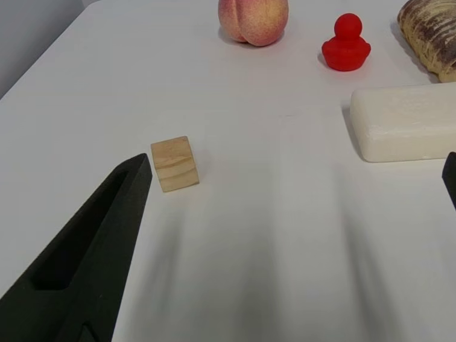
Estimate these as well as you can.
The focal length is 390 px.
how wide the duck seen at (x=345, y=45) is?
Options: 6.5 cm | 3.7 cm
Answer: 3.7 cm
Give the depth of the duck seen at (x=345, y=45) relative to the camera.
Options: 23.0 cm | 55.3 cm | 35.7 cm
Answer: 35.7 cm
